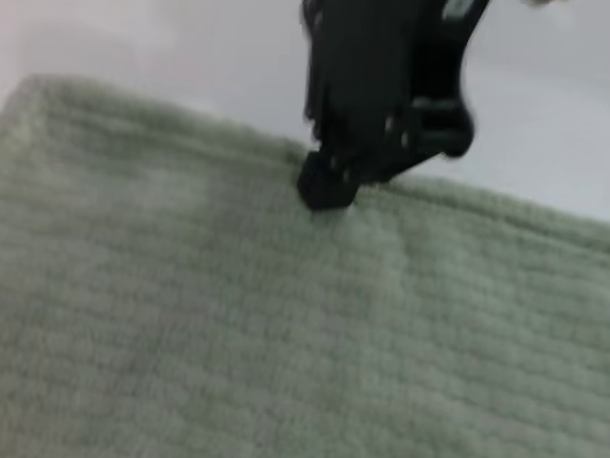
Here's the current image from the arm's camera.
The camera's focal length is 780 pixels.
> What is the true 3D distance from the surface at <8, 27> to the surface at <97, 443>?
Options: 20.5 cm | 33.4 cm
20.5 cm
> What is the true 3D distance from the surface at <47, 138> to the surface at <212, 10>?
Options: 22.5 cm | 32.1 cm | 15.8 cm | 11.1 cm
11.1 cm
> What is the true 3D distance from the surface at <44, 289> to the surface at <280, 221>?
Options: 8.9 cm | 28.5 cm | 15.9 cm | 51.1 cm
8.9 cm
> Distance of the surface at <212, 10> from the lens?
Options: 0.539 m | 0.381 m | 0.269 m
0.381 m
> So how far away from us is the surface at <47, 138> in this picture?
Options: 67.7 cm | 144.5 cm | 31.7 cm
31.7 cm
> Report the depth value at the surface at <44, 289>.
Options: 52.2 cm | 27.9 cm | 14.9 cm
27.9 cm
